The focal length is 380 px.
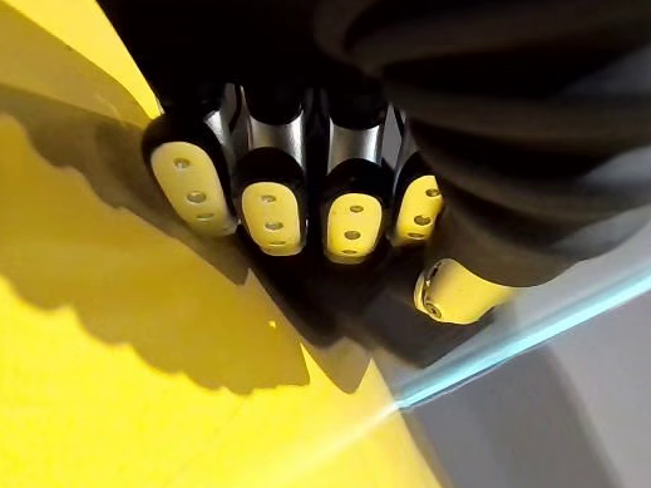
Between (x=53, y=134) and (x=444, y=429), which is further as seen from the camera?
(x=444, y=429)

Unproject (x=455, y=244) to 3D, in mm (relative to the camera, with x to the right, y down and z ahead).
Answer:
(29, 0, 81)

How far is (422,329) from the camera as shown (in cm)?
9.2

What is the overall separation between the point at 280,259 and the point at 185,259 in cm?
3.0

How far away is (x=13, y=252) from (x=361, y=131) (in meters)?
0.063

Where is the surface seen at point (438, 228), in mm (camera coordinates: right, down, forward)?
(27, -3, 89)

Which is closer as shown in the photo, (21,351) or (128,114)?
(21,351)

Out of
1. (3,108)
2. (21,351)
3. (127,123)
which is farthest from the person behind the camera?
(127,123)

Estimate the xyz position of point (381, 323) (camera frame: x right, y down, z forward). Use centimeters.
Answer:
(1.4, 2.0, 9.3)

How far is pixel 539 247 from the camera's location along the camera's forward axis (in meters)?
0.066

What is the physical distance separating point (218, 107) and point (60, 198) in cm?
3.3

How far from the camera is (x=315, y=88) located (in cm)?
8.2

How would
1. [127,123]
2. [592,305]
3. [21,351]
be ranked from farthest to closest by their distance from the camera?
1. [592,305]
2. [127,123]
3. [21,351]

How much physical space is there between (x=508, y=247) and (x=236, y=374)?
2.30 inches

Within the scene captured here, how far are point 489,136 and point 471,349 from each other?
71.7 cm

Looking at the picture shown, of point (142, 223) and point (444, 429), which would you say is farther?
point (444, 429)

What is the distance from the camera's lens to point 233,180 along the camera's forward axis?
0.291 feet

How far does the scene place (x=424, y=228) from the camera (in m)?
0.092

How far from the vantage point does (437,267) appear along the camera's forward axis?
0.089 meters

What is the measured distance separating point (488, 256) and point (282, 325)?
2.05 inches

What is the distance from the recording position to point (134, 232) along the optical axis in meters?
0.082

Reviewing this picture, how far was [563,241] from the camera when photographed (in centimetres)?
6.4

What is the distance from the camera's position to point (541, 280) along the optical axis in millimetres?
77
